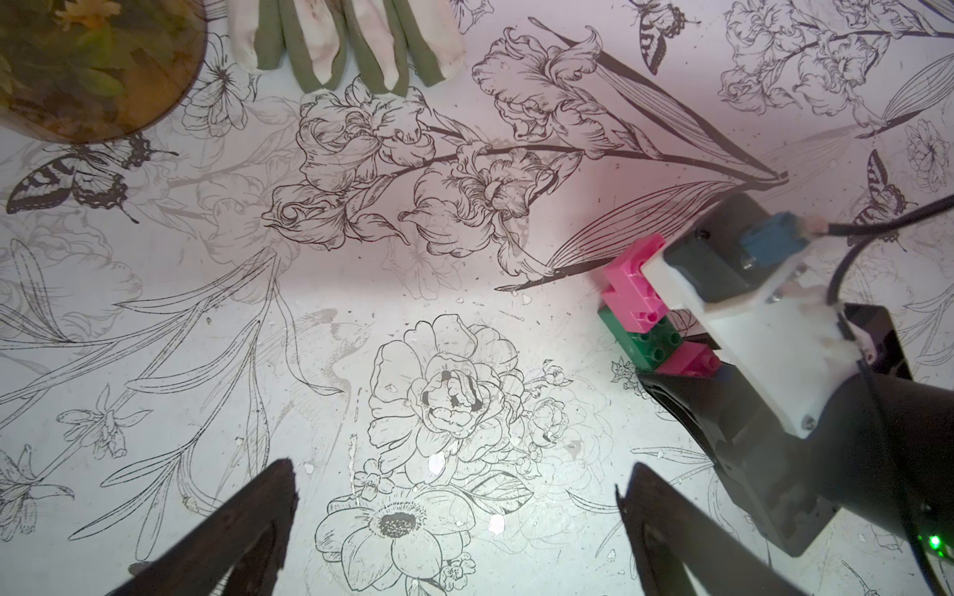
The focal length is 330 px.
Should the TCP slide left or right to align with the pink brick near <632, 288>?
Right
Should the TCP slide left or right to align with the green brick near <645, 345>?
Right
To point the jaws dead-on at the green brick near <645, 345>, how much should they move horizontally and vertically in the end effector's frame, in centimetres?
12.3 centimetres right and 4.3 centimetres down
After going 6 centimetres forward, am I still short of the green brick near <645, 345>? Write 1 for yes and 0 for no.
1
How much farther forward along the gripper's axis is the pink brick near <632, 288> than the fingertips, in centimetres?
~11.3 centimetres
